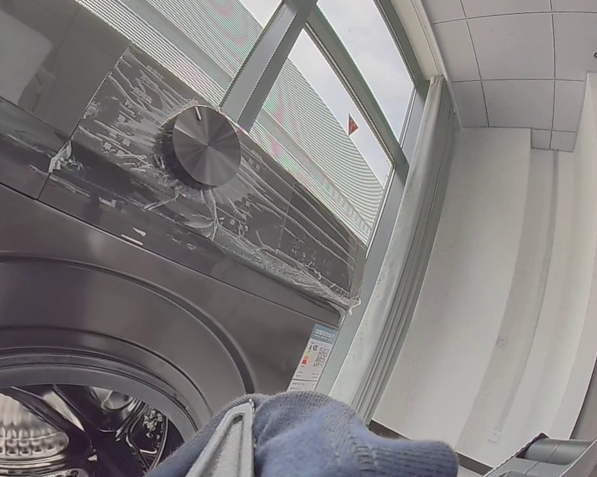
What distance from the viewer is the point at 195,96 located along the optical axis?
0.667ft

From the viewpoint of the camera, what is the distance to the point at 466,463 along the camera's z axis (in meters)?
1.834

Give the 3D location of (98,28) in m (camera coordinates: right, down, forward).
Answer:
(-0.120, -0.135, 0.141)

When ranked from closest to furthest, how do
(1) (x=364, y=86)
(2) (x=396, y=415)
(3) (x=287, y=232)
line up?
(3) (x=287, y=232) → (1) (x=364, y=86) → (2) (x=396, y=415)

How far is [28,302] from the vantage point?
0.138m

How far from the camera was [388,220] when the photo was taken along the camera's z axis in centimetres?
219.4

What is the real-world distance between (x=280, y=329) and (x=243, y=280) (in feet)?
0.272

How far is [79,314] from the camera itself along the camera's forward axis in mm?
165

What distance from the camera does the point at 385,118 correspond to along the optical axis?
195.9 cm

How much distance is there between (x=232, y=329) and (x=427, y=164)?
86.92 inches

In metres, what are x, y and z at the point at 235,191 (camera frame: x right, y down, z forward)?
(-0.049, -0.037, 0.234)

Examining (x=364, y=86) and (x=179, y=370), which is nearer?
(x=179, y=370)

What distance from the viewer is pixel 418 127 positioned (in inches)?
89.70

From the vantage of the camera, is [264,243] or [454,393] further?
[454,393]

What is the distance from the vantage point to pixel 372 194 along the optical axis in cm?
215.2

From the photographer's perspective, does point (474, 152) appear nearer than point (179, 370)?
No

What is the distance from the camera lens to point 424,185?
212.8 cm

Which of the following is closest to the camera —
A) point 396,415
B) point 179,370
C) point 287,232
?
point 179,370

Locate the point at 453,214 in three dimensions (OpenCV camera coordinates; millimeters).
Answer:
(1347, -213, 2523)

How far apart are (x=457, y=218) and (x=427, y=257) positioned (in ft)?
1.478

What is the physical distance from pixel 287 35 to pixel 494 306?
231.3 centimetres

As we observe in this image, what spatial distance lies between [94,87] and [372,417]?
270.5 cm

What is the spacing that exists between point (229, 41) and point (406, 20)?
1515 millimetres
